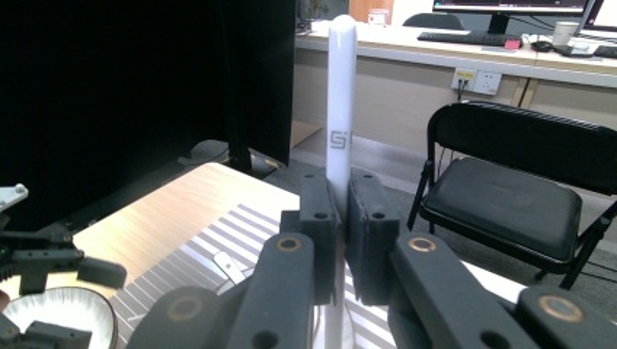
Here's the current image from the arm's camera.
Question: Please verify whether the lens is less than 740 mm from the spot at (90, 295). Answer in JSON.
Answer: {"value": true}

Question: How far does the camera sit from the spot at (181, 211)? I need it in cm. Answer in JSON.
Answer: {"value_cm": 56.2}

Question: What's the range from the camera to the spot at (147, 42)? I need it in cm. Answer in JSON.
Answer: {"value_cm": 134.3}

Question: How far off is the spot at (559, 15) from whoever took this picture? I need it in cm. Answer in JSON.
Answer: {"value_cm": 124.7}

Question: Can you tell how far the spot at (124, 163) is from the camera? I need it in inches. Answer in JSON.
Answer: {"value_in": 57.9}

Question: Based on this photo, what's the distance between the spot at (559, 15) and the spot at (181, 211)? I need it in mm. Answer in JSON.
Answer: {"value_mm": 1568}

